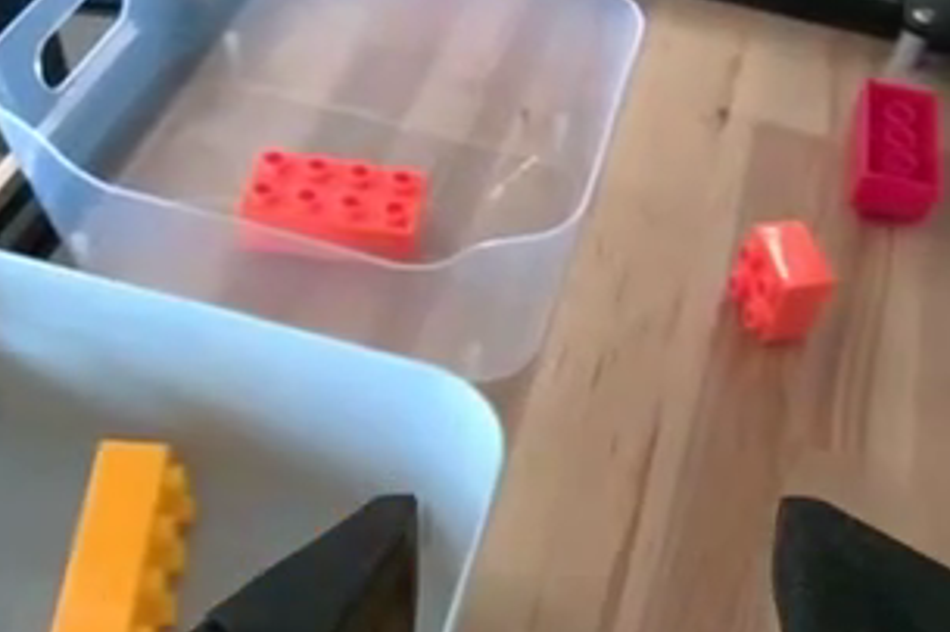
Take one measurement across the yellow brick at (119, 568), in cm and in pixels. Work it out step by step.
True size ~ 3.0 cm
Opposite edges: (69, 556), (178, 582)
Apparent size = sqrt((178 - 69)**2 + (582 - 556)**2) = 112 px
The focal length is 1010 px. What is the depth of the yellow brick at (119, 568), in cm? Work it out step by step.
Depth = focal length * true size / apparent size = 1010 * 3.0 / 112 = 27.1 cm
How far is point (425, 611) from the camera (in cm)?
29.6
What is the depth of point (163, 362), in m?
0.280
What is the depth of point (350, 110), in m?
0.423
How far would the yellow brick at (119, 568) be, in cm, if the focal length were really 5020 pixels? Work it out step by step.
Depth = focal length * true size / apparent size = 5020 * 3.0 / 112 = 134.5 cm
